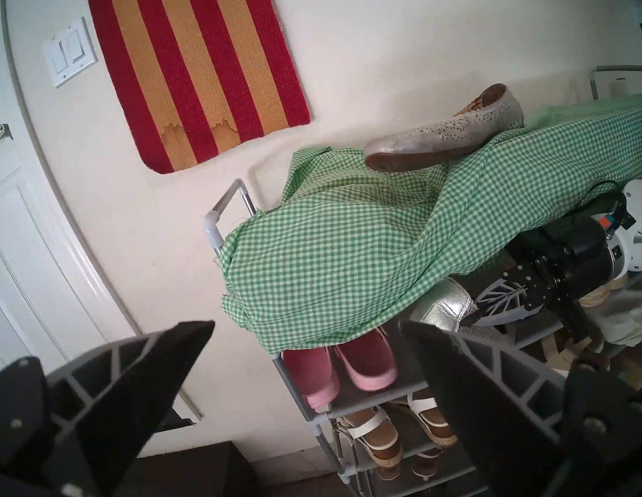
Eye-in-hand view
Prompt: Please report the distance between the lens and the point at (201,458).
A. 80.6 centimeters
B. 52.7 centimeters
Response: A

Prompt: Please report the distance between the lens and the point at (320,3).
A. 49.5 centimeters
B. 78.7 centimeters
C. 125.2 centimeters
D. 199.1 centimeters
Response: A

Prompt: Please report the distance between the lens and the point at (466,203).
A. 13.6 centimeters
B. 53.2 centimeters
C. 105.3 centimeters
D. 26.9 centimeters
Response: D

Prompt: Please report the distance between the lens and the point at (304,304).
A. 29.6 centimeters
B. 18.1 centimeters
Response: A

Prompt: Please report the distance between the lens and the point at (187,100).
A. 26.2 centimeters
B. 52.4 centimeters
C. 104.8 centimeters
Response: B

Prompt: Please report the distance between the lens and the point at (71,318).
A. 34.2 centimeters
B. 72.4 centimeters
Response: B

